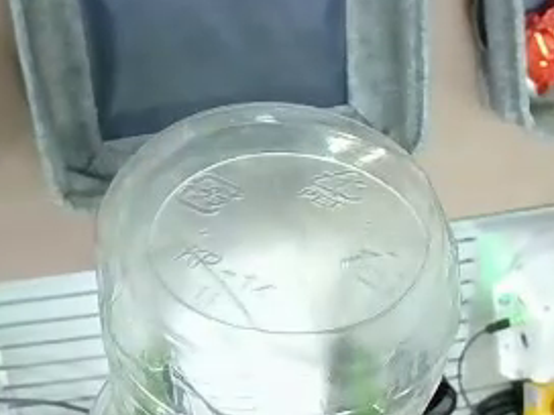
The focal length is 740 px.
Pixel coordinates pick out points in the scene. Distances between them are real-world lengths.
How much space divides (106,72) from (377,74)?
0.710 feet

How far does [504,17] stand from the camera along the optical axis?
55.1 cm

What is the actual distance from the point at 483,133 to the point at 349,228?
1.911 feet

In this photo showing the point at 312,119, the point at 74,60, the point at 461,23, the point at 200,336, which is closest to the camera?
the point at 200,336

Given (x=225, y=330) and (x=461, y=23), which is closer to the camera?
(x=225, y=330)

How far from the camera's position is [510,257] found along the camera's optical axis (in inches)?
34.89

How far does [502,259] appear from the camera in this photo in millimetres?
886

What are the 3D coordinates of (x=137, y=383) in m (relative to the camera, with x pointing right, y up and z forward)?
(-0.019, -0.024, 0.097)

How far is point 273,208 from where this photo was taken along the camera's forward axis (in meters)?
0.101

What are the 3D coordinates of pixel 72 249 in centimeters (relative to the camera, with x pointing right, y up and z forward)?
(-17.6, -3.6, 62.1)

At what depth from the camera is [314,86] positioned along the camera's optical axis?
1.956ft

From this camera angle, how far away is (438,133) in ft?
2.104

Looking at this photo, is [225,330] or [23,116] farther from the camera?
[23,116]

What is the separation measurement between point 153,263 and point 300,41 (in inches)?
19.87

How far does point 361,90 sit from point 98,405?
52.2 cm

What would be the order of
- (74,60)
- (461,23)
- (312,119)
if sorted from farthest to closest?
(461,23)
(74,60)
(312,119)

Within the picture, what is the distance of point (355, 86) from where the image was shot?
1.963 ft

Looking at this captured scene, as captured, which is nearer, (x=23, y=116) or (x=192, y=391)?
(x=192, y=391)

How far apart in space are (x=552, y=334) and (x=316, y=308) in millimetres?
804

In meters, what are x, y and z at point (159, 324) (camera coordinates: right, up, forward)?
(-0.015, -0.015, 0.091)

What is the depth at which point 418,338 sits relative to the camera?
9.8 centimetres

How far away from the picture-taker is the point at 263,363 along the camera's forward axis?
3.58 inches

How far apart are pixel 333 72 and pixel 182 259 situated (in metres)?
0.517
